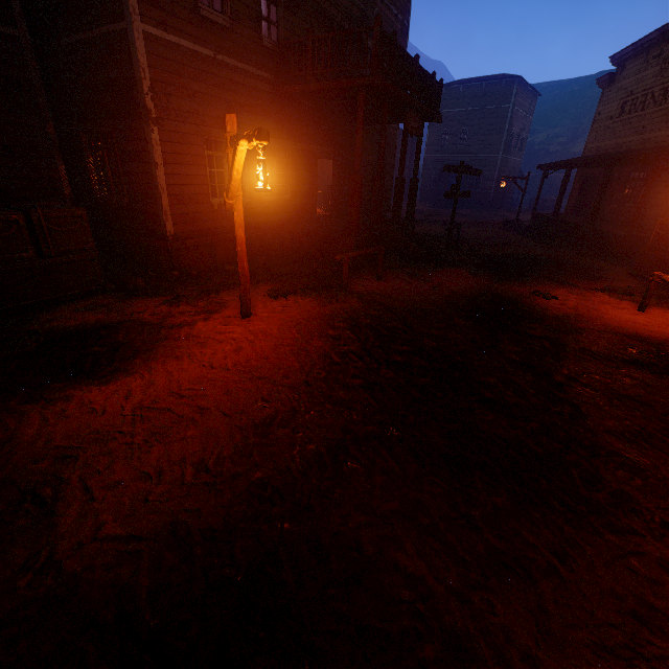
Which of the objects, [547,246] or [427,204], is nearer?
[547,246]

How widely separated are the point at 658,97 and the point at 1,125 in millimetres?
23128

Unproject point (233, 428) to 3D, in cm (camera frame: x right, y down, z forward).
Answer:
(-113, 105, 374)

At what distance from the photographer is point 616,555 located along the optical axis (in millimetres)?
2615

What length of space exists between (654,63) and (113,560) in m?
24.5

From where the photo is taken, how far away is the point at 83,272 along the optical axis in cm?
725

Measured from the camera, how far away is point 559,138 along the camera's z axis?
5288cm

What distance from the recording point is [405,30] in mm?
15398

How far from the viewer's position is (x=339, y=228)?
11.3 meters

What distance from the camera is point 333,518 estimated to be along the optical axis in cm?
280

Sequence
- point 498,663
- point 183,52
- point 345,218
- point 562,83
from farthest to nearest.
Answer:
point 562,83 > point 345,218 > point 183,52 > point 498,663

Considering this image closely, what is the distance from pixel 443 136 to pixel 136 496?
45198 millimetres

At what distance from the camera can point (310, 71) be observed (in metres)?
8.88

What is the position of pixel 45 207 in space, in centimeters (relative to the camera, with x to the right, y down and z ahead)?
(-589, -259, 682)

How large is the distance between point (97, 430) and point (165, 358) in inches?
62.6

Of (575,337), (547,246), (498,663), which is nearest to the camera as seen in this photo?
(498,663)

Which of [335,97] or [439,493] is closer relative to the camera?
[439,493]

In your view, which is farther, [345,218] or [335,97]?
[345,218]

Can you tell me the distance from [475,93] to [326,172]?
22.7 metres

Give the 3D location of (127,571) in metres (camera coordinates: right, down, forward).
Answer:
(-1.47, 1.68, 2.37)

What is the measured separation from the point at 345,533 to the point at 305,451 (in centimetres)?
96

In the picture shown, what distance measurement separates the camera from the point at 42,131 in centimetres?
769

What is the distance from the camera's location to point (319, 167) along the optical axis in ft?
66.2
